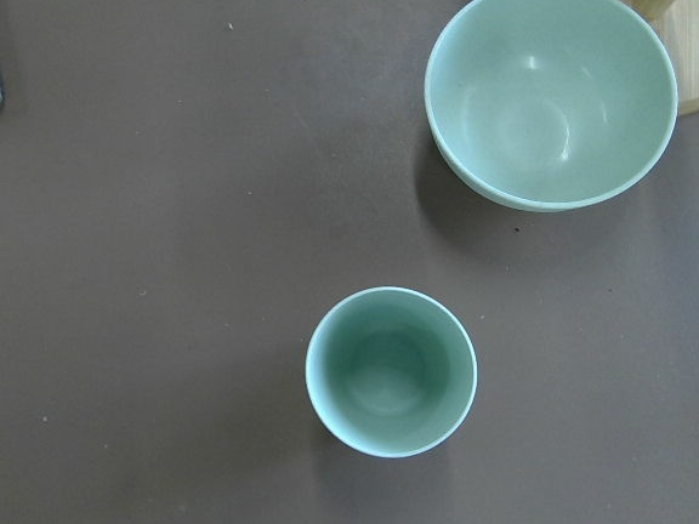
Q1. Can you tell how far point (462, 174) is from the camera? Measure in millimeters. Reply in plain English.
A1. Along the camera's viewing axis, point (462, 174) is 299 mm out.

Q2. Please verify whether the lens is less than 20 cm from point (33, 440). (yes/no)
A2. No

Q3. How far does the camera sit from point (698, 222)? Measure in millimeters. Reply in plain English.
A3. From where the picture was taken, point (698, 222) is about 342 mm away.

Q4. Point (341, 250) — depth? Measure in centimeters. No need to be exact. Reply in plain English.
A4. In camera coordinates, point (341, 250) has a depth of 35 cm.

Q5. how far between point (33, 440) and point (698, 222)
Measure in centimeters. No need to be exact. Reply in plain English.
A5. The direct distance between point (33, 440) and point (698, 222) works out to 43 cm.

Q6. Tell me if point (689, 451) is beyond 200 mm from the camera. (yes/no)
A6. Yes

